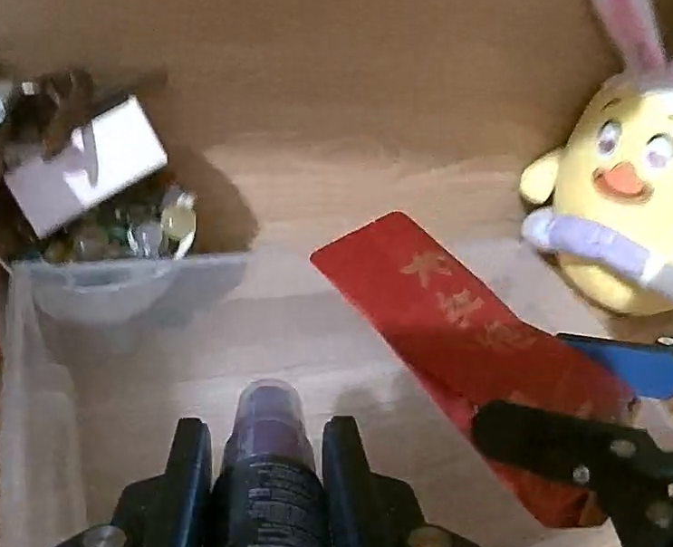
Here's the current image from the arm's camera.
The surface at x=640, y=34 lies at roughly 35.4 cm from the camera.
Relative to the camera, the surface at x=185, y=367 sits at a depth of 26.7 cm.
In this image, the depth of the surface at x=555, y=293 is roughly 28.6 cm.
The camera's distance to the surface at x=129, y=455 comes out to 22.8 cm.
The surface at x=462, y=85 sits 38.0 cm from the camera.
